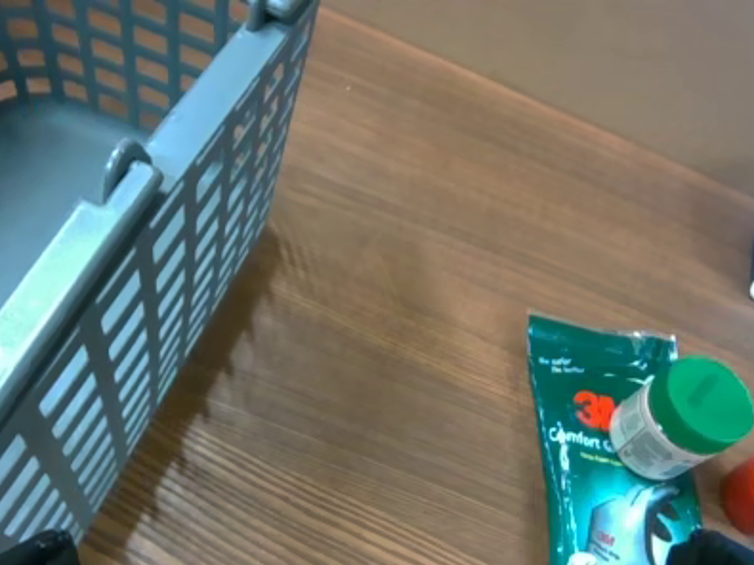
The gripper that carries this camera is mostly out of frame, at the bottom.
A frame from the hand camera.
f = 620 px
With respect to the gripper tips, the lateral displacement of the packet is 17.2 centimetres to the right.
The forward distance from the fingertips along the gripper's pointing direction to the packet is 27.9 centimetres.
